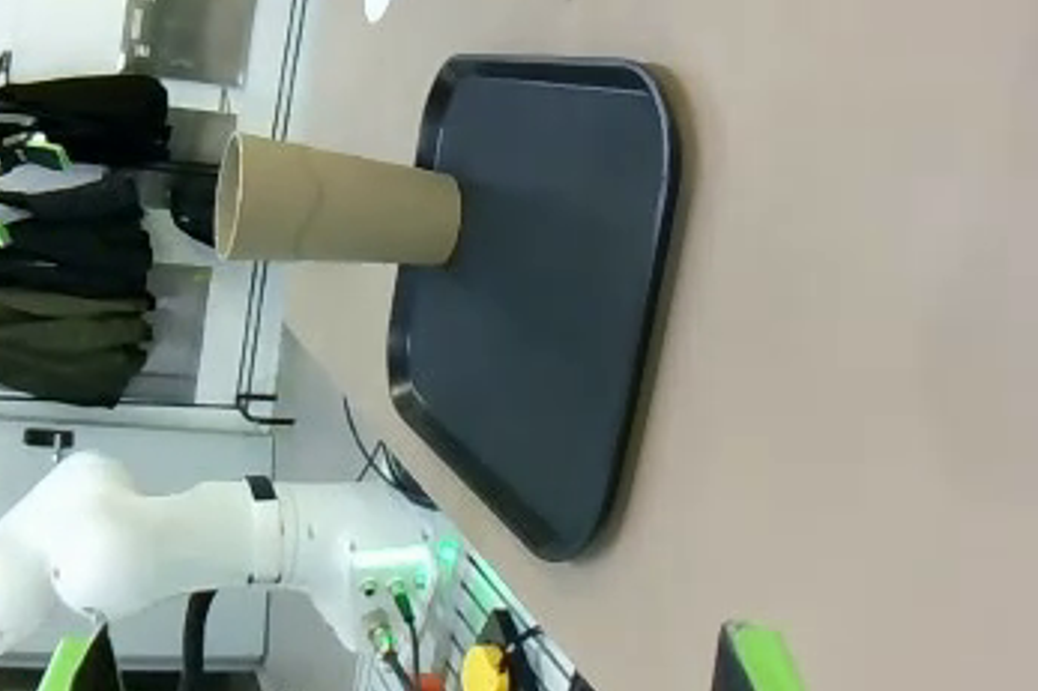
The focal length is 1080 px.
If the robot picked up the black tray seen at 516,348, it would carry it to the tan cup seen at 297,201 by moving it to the left in the frame.
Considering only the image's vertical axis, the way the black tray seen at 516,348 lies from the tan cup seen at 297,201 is down.
